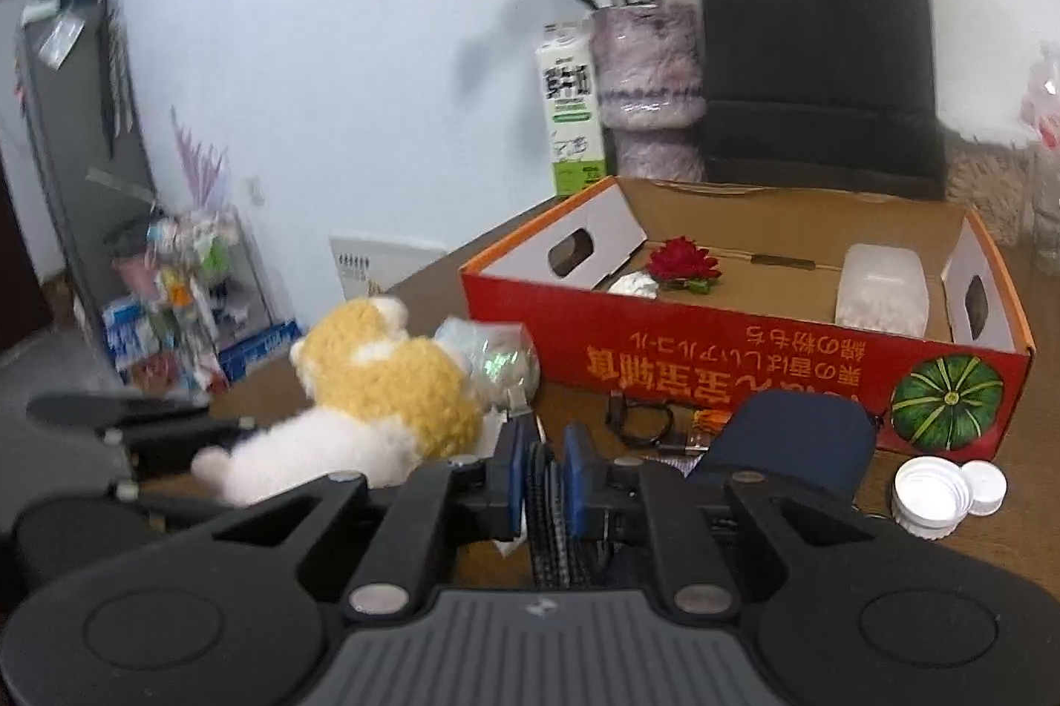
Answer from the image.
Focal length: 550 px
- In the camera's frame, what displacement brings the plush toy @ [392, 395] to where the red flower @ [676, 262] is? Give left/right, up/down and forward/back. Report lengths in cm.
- Right: 16.1 centimetres; up: 6.9 centimetres; forward: 23.1 centimetres
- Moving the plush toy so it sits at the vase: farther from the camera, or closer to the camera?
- Farther
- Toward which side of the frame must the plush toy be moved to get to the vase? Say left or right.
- Right
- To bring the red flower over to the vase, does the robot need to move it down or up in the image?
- Up
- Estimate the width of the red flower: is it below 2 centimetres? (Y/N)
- N
